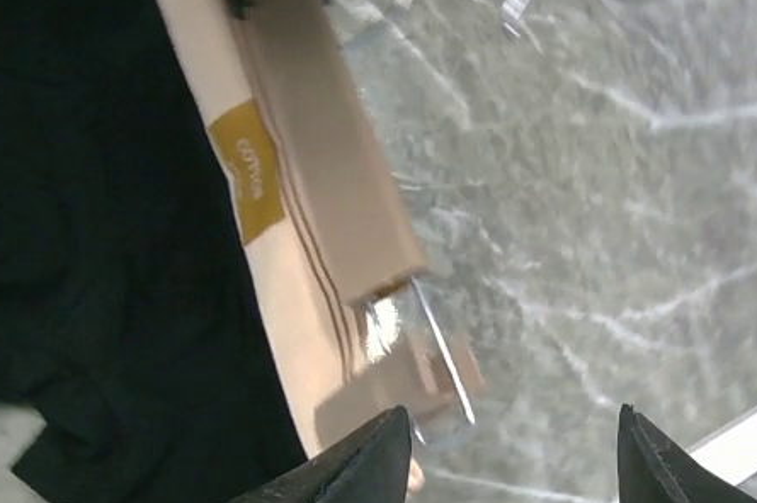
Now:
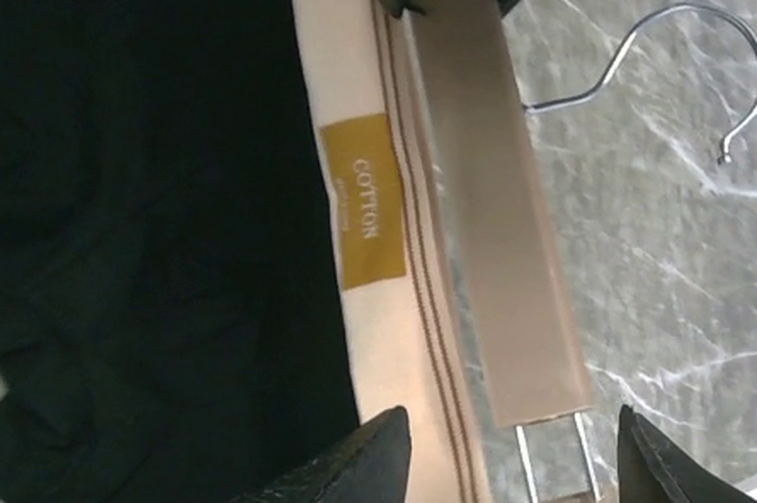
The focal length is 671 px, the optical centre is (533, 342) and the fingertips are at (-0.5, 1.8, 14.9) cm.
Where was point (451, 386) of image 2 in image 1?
[336, 296]
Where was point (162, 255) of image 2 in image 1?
[143, 284]
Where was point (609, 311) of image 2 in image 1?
[580, 260]
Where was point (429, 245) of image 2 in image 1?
[300, 189]
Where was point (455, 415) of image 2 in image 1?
[340, 318]
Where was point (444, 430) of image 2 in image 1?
[333, 333]
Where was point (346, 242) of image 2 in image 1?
[241, 207]
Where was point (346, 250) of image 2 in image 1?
[242, 214]
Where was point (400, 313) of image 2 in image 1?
[287, 249]
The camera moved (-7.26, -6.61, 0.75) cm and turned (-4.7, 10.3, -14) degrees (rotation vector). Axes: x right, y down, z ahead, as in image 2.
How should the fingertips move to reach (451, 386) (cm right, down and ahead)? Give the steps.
Same point in image 1: (336, 296)
Lens distortion: small
With the camera's turn undone = (336, 296) rotated by (4.7, -10.3, 14) degrees = (220, 169)
Parallax in x = 220 - 451 = -231 px
Pixels from centre = 220 - 533 = -313 px
Depth = (focal length × move right - pixels from centre × move ahead) / parallax = (671 × (-7.26) - (-313) × 0.75) / (-231) = (-4871.46 - (-234.75)) / (-231) = -4636.71 / (-231) = 20.1 cm
Right of the camera = (x - centre x) × depth / focal length = (451 - 533) × 20.1 / 671 = -2.5 cm
Down from the camera = (y - centre y) × depth / focal length = (386 - 342) × 20.1 / 671 = 1.3 cm
Offset = (right, down, depth) - fingertips = (-2.5, 1.3, 20.1) - (-0.5, 1.8, 14.9) = (-2.0, -0.5, 5.2) cm
Between the fingers? no
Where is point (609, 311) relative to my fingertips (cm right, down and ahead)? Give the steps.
Same point in image 1: (580, 260)
Lens distortion: small
With the camera's turn undone = (580, 260) rotated by (4.7, -10.3, 14) degrees = (486, 203)
Parallax in x = 486 - 609 = -123 px
Pixels from centre = 486 - 533 = -47 px
Depth = (focal length × move right - pixels from centre × move ahead) / parallax = (671 × (-7.26) - (-47) × 0.75) / (-123) = (-4871.46 - (-35.25)) / (-123) = -4836.21 / (-123) = 39.3 cm
Right of the camera = (x - centre x) × depth / focal length = (609 - 533) × 39.3 / 671 = 4.5 cm
Down from the camera = (y - centre y) × depth / focal length = (311 - 342) × 39.3 / 671 = -1.8 cm
Offset = (right, down, depth) - fingertips = (4.5, -1.8, 39.3) - (-0.5, 1.8, 14.9) = (5.0, -3.6, 24.4) cm
Between the fingers? no
